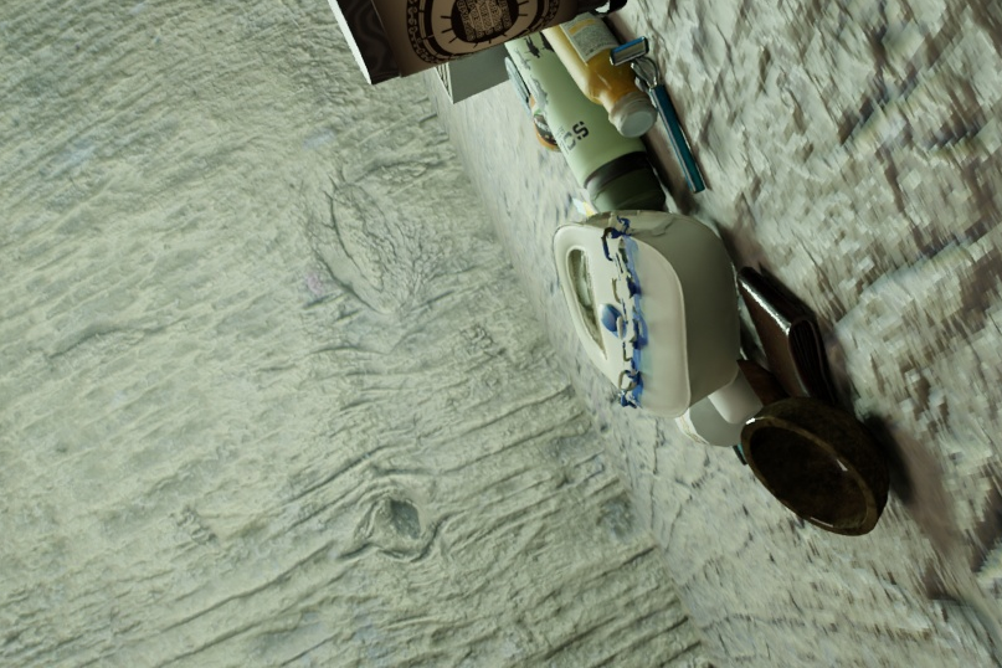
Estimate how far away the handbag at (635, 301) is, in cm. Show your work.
Edge pixels: (653, 210), (653, 415)
True span across the view ≈ 19.2 cm
Span in the image = 415 − 210 = 205 px
Focal length ≈ 1140 px
Distance = focal length × true span ÷ span in the image = 1140 × 19.2 ÷ 205 = 106.8 cm
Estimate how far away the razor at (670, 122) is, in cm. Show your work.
Edge pixels: (632, 40), (694, 194)
True span across the view ≈ 14.2 cm
Span in the image = √((694 − 632)² + (194 − 40)²) = 166 px
Distance = focal length × true span ÷ span in the image = 1140 × 14.2 ÷ 166 = 97.5 cm
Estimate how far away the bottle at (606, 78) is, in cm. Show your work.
Edge pixels: (569, 21), (643, 135)
True span across the view ≈ 12.6 cm
Span in the image = √((643 − 569)² + (135 − 21)²) = 136 px
Distance = focal length × true span ÷ span in the image = 1140 × 12.6 ÷ 136 = 105.6 cm
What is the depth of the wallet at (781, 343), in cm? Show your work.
Edge pixels: (742, 267), (836, 402)
True span across the view ≈ 13.5 cm
Span in the image = √((836 − 742)² + (402 − 267)²) = 165 px
Distance = focal length × true span ÷ span in the image = 1140 × 13.5 ÷ 165 = 93.3 cm
